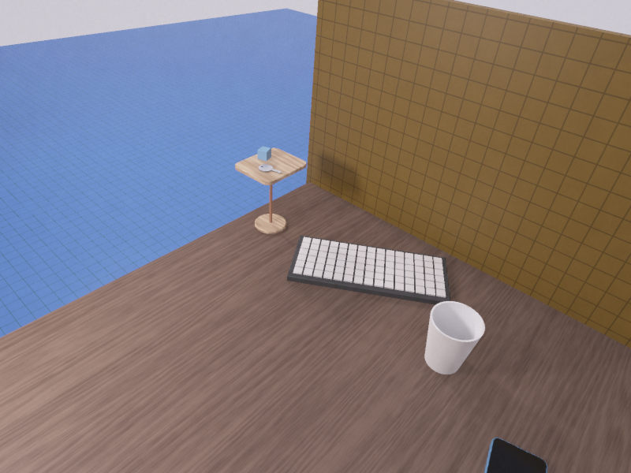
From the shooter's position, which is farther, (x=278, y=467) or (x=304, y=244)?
(x=304, y=244)

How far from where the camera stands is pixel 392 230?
980mm

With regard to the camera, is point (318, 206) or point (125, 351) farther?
point (318, 206)

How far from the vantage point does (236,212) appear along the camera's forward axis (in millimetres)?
2061

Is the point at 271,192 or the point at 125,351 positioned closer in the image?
the point at 125,351

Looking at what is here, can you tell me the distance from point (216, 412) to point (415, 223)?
562 millimetres

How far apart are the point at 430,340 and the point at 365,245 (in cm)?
28.7

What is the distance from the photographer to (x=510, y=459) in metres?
0.58

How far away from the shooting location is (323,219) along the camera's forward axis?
0.99m

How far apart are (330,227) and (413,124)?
0.28 metres

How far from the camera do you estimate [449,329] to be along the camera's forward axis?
0.70m

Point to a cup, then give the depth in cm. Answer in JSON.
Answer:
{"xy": [457, 326], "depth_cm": 69.8}

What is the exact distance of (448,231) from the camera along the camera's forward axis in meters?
0.90

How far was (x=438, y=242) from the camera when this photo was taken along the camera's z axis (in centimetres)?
93.2

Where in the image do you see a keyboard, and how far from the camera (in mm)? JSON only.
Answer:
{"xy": [370, 270], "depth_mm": 841}

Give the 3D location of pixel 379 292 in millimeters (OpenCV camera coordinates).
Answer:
(117, 103, 807)

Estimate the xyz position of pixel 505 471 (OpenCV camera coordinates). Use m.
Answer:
(0.243, 0.300, 0.563)

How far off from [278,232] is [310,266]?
0.14 m

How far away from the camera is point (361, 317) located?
0.77 meters
